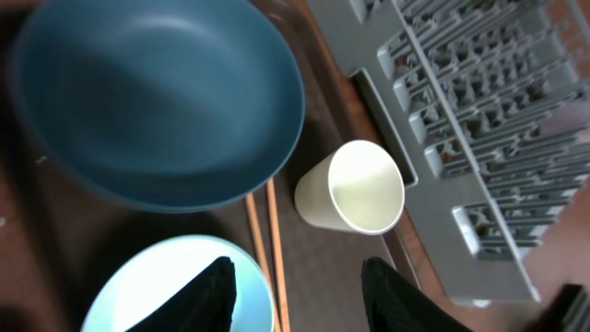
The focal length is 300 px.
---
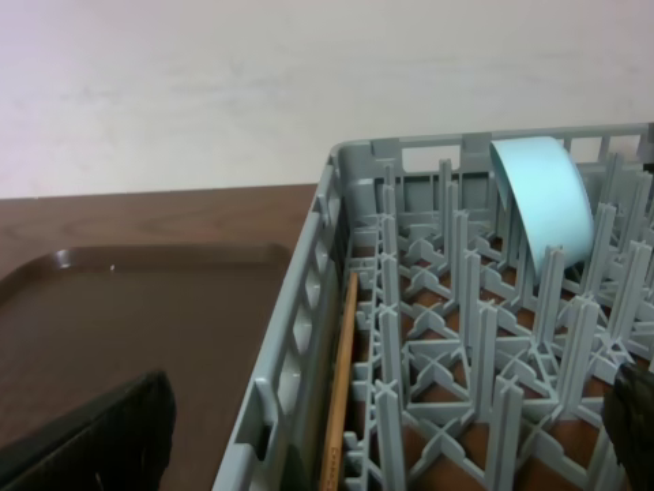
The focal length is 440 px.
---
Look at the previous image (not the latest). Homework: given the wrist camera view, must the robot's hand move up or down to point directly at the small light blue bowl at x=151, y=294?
Down.

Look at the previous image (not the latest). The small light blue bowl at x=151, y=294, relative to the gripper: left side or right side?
My answer: left.

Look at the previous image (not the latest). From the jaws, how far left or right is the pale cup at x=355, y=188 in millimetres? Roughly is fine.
Probably 55 mm to the right.

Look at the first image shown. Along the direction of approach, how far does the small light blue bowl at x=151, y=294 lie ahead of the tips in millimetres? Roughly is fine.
Roughly 87 mm.

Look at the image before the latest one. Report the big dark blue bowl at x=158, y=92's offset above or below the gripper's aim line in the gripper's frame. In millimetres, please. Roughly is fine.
15 mm up in the tool frame.

